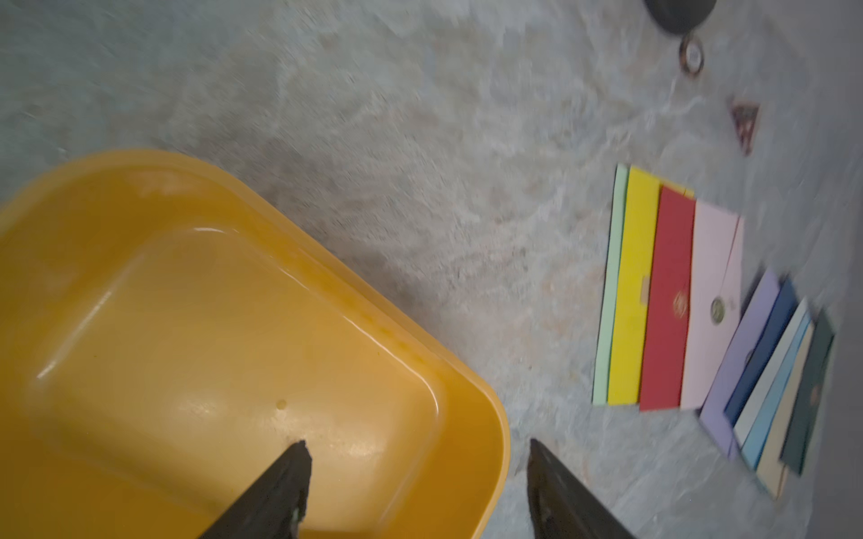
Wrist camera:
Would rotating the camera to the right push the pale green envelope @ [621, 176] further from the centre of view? No.
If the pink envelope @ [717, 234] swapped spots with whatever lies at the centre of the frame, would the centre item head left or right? Right.
